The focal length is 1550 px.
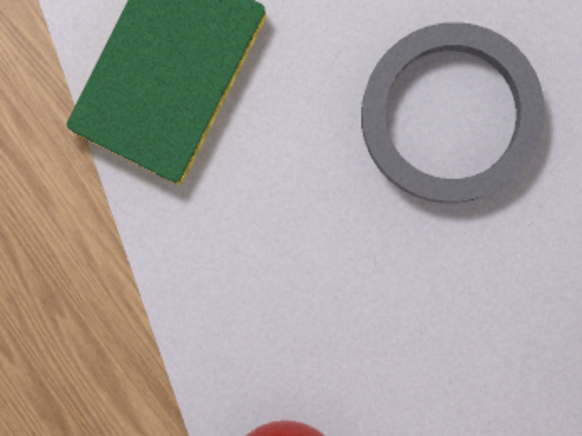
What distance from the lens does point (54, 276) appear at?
0.917 meters

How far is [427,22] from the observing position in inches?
36.18

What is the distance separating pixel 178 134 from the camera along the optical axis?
2.926ft

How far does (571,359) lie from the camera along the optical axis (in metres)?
0.911

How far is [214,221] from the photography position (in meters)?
0.916

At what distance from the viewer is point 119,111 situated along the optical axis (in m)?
0.893

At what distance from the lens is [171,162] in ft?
2.924

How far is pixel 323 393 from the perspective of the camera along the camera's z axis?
91.2cm

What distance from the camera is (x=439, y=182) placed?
891mm
